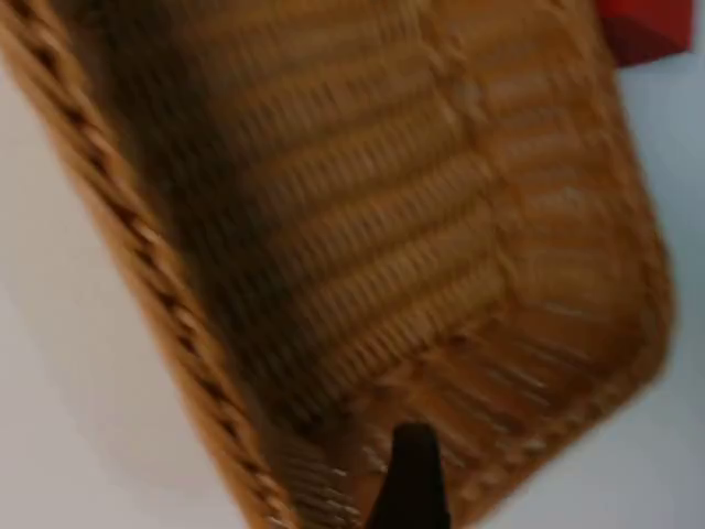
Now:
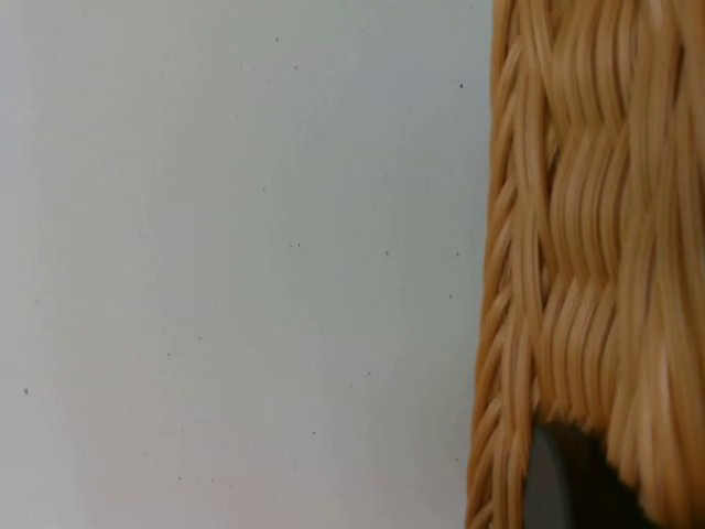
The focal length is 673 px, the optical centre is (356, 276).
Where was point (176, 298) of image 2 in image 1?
out of view
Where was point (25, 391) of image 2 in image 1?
out of view
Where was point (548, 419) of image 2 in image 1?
moved
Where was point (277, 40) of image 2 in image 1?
out of view
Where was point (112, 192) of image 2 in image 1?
out of view
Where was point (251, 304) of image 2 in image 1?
out of view
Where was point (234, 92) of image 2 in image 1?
out of view
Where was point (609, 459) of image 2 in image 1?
on the gripper
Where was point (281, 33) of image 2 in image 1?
out of view
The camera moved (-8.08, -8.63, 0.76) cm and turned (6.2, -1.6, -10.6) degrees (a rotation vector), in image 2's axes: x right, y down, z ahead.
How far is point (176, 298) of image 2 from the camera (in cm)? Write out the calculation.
Same point in image 1: out of view, so can't triangulate
Estimated depth ≈ 20.0 cm
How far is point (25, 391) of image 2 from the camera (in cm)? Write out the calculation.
Same point in image 1: out of view, so can't triangulate
Estimated depth ≈ 18.3 cm
